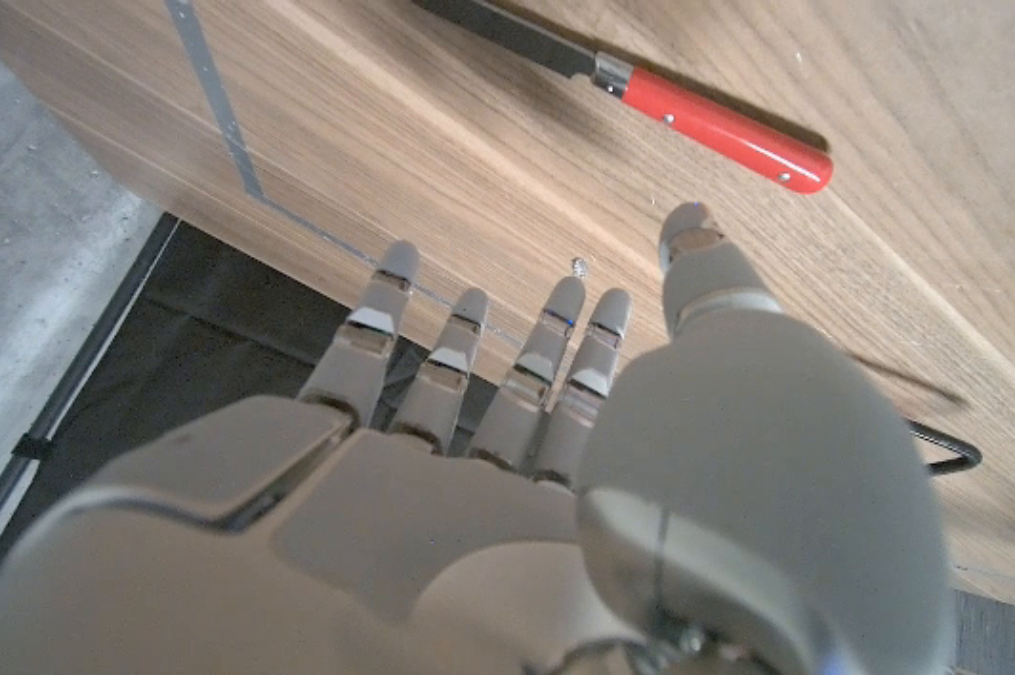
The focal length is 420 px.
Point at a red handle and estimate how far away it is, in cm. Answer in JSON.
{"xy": [752, 143], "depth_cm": 16.1}
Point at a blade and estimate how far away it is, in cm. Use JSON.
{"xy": [519, 31], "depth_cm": 16.4}
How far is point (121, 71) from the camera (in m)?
0.310
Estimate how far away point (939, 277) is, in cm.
19.6
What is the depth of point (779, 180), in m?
0.169
